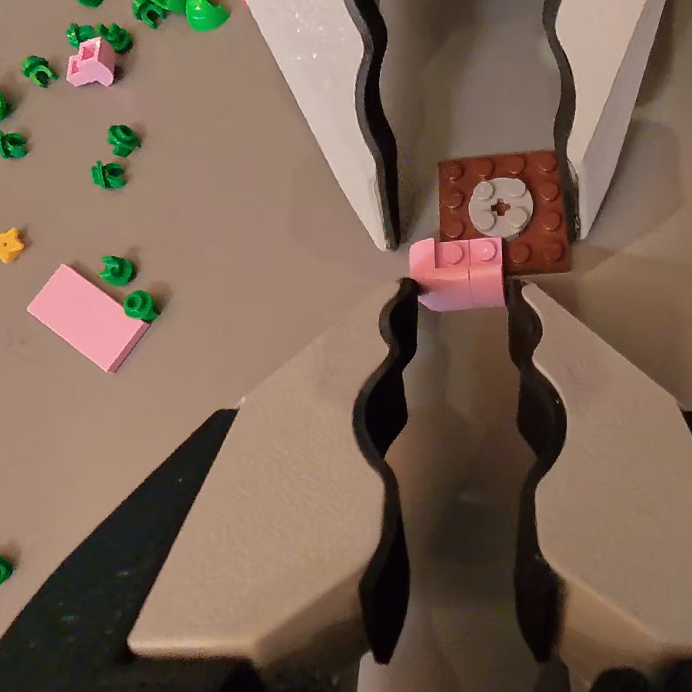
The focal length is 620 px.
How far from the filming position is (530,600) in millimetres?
74

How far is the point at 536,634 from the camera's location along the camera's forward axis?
7.6 cm

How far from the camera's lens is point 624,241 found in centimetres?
14.3

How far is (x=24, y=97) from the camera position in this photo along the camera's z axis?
0.21 meters

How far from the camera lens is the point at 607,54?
112 mm

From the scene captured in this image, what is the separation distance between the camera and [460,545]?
0.14m

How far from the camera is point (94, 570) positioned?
78 millimetres

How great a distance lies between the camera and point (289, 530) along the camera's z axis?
7.9cm

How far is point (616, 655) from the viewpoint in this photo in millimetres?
62
